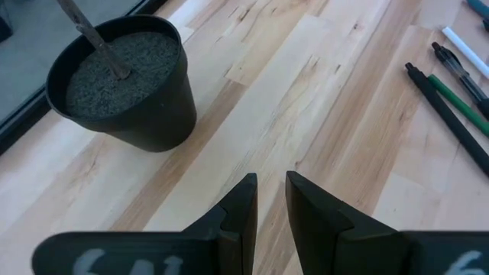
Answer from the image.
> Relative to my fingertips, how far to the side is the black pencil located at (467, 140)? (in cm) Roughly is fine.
Right: 20cm.
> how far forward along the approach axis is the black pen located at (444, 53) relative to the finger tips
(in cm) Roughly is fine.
20cm.
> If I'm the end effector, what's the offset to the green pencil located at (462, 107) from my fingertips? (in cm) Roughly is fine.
Right: 21cm / up: 0cm / forward: 15cm.
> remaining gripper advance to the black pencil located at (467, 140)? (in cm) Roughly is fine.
12cm.
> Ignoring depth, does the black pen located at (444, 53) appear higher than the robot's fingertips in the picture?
Yes.
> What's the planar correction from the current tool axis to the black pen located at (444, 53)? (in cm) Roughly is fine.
Right: 21cm / up: 5cm.
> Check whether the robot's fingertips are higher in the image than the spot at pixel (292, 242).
Yes.
